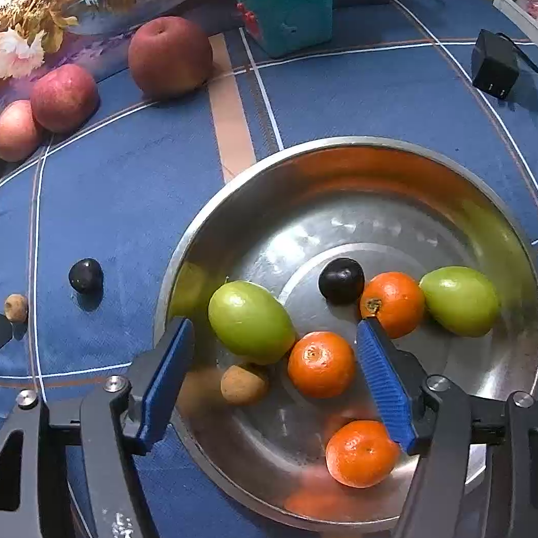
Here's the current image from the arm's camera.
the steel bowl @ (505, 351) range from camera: 15.2cm
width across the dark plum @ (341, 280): 2.7cm
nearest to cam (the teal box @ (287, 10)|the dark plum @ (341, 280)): the dark plum
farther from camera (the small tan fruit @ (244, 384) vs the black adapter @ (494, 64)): the black adapter
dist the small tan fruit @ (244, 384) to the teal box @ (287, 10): 28.4cm
